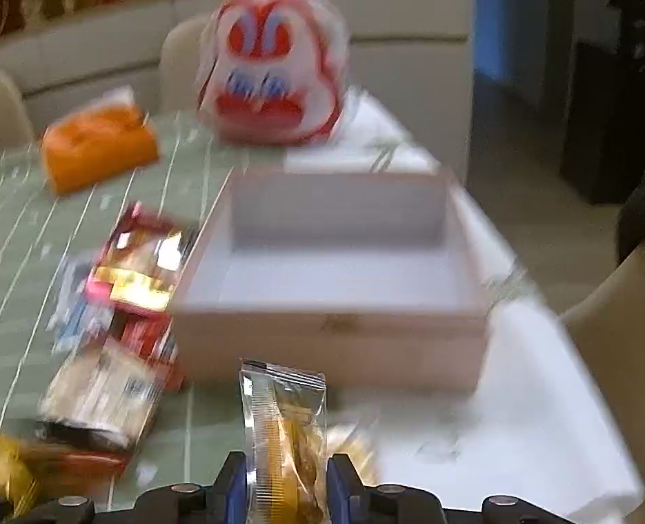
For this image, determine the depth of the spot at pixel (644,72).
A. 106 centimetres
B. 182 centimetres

B. 182 centimetres

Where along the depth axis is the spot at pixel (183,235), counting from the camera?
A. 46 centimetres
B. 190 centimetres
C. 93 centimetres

A. 46 centimetres

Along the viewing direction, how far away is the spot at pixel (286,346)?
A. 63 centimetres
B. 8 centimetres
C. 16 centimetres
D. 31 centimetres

D. 31 centimetres

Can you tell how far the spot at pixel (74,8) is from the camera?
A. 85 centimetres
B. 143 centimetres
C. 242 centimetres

B. 143 centimetres

